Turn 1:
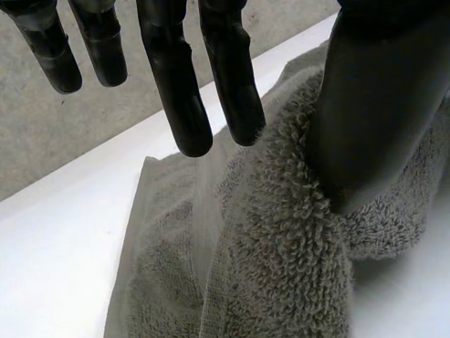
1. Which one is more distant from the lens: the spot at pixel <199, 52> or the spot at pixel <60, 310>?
When the spot at pixel <199, 52> and the spot at pixel <60, 310> are compared by camera distance, the farther is the spot at pixel <199, 52>.
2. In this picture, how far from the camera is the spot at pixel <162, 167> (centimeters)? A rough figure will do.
Relative to the camera, the spot at pixel <162, 167> sits at a depth of 41 cm.
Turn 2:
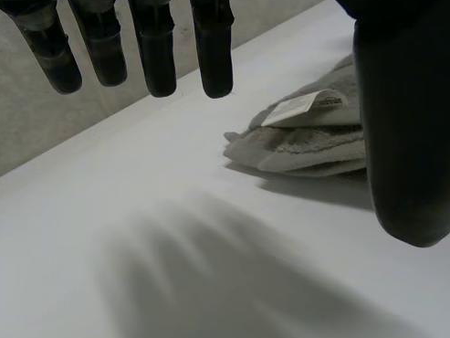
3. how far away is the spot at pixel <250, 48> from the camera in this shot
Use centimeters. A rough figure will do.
The spot at pixel <250, 48> is at a depth of 73 cm.
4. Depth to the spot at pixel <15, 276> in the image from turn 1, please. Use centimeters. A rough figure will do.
The camera is separated from the spot at pixel <15, 276> in the image from turn 1 by 36 cm.
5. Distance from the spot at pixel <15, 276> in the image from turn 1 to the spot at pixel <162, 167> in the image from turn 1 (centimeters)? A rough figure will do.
In the real scene, the spot at pixel <162, 167> in the image from turn 1 and the spot at pixel <15, 276> in the image from turn 1 are separated by 19 cm, point to point.
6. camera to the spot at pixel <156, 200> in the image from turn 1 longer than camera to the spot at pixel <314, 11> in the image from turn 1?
No
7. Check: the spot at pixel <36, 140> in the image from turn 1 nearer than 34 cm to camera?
No
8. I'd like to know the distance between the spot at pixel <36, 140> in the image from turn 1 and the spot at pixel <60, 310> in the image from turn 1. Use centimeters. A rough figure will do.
From the spot at pixel <36, 140> in the image from turn 1 to the spot at pixel <60, 310> in the image from turn 1 it is 45 cm.
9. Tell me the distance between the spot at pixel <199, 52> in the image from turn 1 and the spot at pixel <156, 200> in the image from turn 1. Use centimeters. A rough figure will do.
The spot at pixel <156, 200> in the image from turn 1 lies at a distance from the spot at pixel <199, 52> in the image from turn 1 of about 47 cm.
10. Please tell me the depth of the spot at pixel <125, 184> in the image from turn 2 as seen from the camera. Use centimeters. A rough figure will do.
The spot at pixel <125, 184> in the image from turn 2 is at a depth of 37 cm.
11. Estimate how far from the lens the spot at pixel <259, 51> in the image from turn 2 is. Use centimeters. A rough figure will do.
As far as I can tell, the spot at pixel <259, 51> in the image from turn 2 is 68 cm from the camera.
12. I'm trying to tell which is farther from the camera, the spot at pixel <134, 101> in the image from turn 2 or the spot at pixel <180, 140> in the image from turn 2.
Depth comparison of the spot at pixel <134, 101> in the image from turn 2 and the spot at pixel <180, 140> in the image from turn 2: the farther is the spot at pixel <134, 101> in the image from turn 2.
